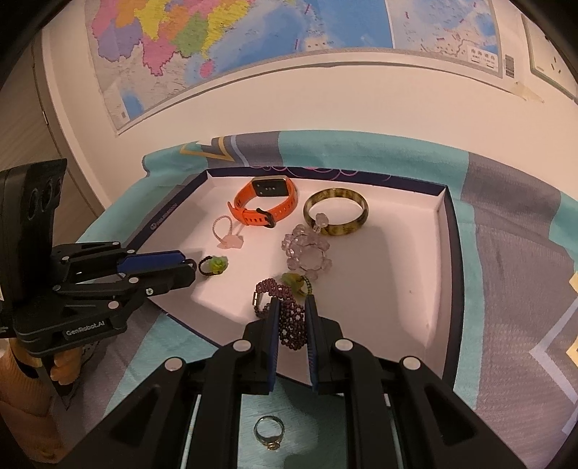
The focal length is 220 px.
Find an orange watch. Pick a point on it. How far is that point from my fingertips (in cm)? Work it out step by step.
Where the fingertips would meet: pixel (292, 310), depth ≈ 12.9 cm
Orange watch: pixel (266, 186), depth ≈ 23.6 cm
Forward = object depth − fingertip depth = 23.6 − 12.9 = 10.7 cm
Right of the fingertips ≈ -2.8 cm
Down from the fingertips ≈ -10.6 cm
Total distance = √(forward² + right² + down²) = √(10.7² + (-2.8)² + (-10.6)²) = 15.3 cm
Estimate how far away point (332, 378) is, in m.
0.07
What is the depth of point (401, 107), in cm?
19.6
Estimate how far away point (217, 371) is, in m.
0.07
